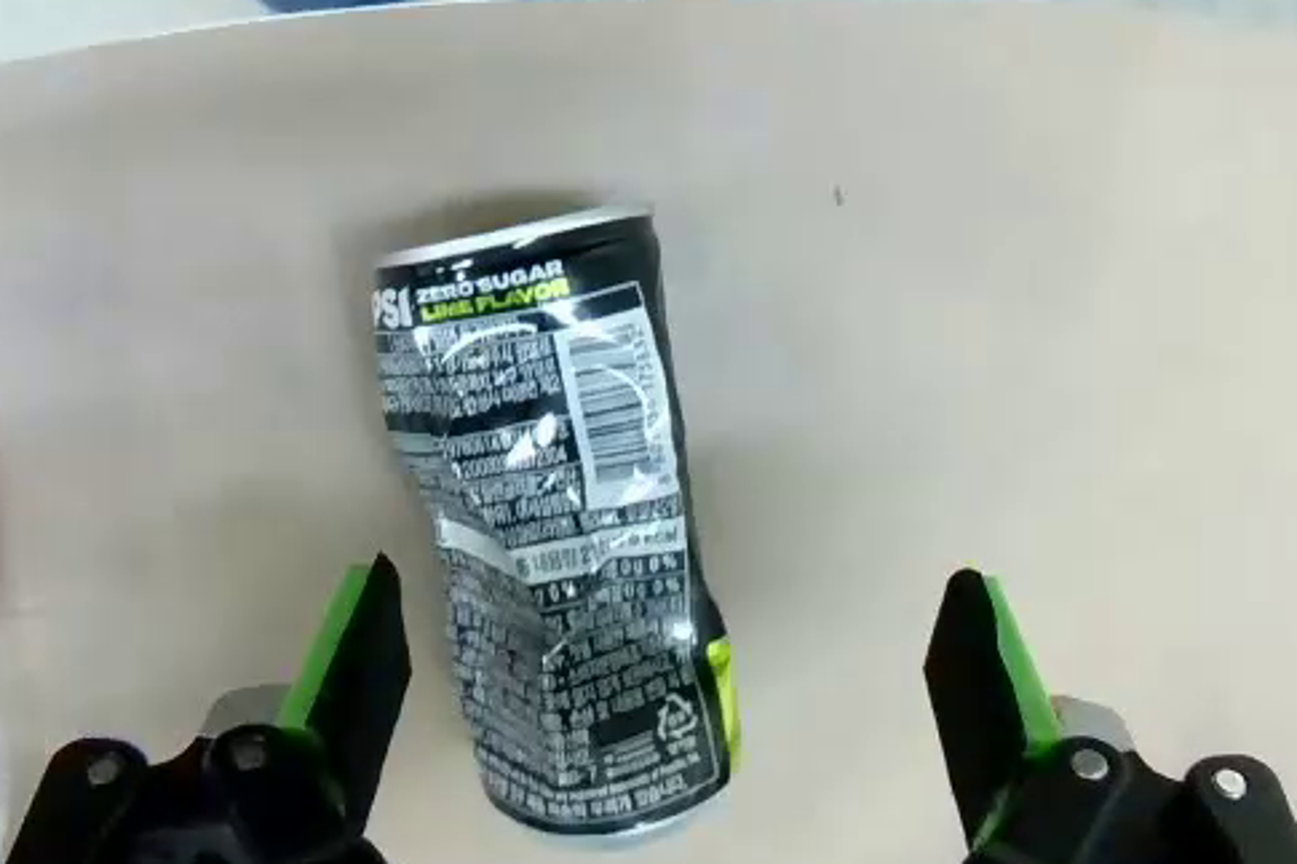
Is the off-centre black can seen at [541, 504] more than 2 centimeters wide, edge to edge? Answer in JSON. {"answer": true}
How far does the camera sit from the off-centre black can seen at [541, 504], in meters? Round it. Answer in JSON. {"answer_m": 0.16}
